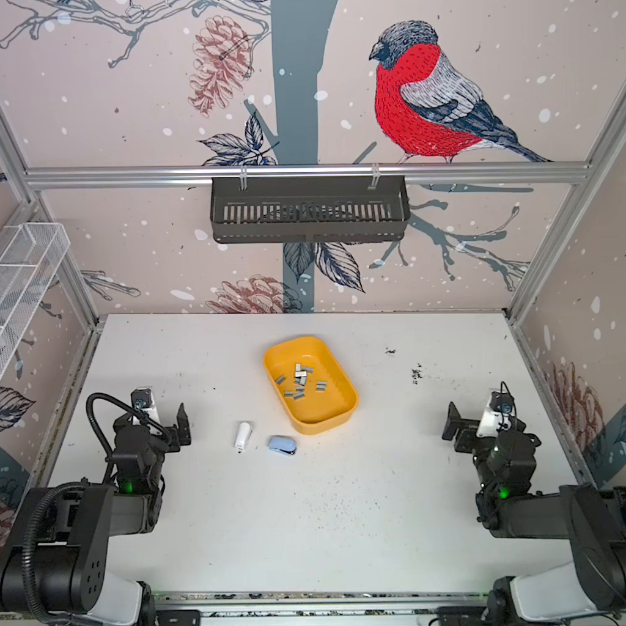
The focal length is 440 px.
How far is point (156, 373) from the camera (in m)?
1.118
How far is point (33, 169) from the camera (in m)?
0.942
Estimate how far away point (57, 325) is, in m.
1.140
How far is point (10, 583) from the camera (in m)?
0.437
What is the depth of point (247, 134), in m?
0.915
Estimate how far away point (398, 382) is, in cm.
109.6
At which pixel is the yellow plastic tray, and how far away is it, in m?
(315, 392), 1.072 m
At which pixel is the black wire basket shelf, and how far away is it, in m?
(260, 213), 1.080 m
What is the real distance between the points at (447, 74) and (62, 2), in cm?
68.6
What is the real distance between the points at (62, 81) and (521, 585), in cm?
114.5
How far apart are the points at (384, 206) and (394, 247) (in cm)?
18.1
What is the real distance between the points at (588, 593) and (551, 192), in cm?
85.0
